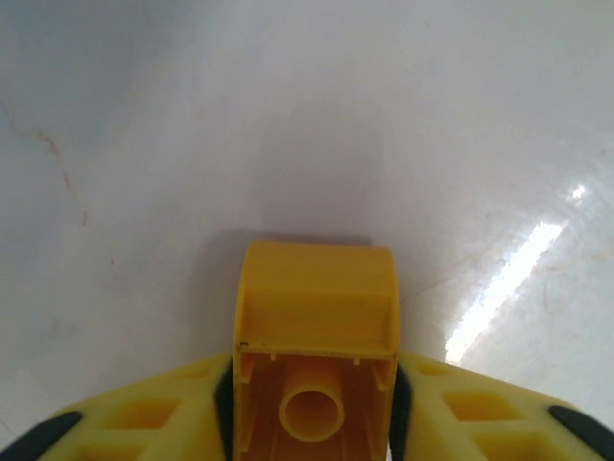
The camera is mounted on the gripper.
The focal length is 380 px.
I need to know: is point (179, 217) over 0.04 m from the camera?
yes

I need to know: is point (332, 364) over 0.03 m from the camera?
yes

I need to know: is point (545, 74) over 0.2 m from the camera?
no

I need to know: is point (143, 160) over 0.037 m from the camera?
yes

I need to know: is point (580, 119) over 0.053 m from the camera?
yes

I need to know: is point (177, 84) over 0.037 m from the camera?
yes

